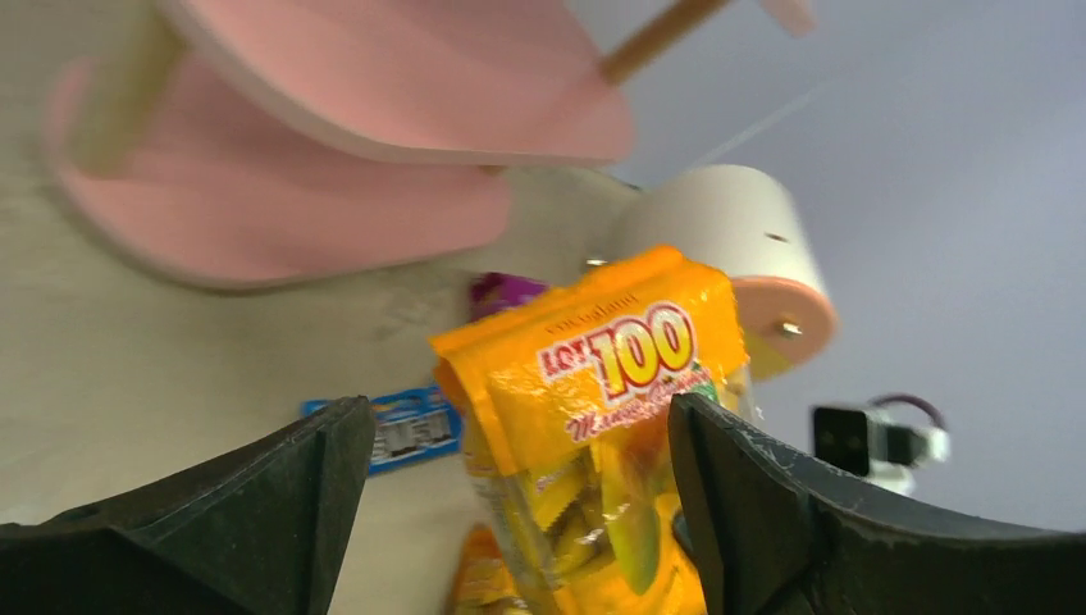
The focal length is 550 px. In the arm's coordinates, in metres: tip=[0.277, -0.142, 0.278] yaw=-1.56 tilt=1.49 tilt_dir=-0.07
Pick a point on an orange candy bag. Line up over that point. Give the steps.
Orange candy bag: at (564, 372)
Where the gripper would land: (188, 557)
Offset right in the image ≈ 0.043 m
Offset up in the image ≈ 0.039 m
Image right, in the arm's axes = (cos(yaw), sin(yaw)) = (cos(-1.56), sin(-1.56)) = (0.011, -1.000)
Image up, in the arm's axes = (-sin(yaw), cos(yaw)) = (1.000, 0.011)
Move = offset right × image right + offset up × image up = 0.043 × (0.011, -1.000) + 0.039 × (1.000, 0.011) = (0.039, -0.043) m
New position = tip + move = (0.277, -0.142) + (0.039, -0.043) = (0.316, -0.185) m
Length of the move = √(0.039² + (-0.043)²) = 0.058 m
Lined up before moving (within 0.02 m)? 0.058 ≥ 0.02, so no
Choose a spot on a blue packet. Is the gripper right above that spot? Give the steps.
Blue packet: at (416, 436)
Where the gripper would land: (188, 557)
Offset right in the image ≈ 0.119 m
Offset up in the image ≈ 0.103 m
Image right, in the arm's axes = (cos(yaw), sin(yaw)) = (cos(-1.56), sin(-1.56)) = (0.011, -1.000)
Image up, in the arm's axes = (-sin(yaw), cos(yaw)) = (1.000, 0.011)
Move = offset right × image right + offset up × image up = 0.119 × (0.011, -1.000) + 0.103 × (1.000, 0.011) = (0.104, -0.118) m
New position = tip + move = (0.277, -0.142) + (0.104, -0.118) = (0.381, -0.260) m
Length of the move = √(0.104² + (-0.118)²) = 0.157 m
Lined up (within 0.02 m)? 0.157 ≥ 0.02, so no
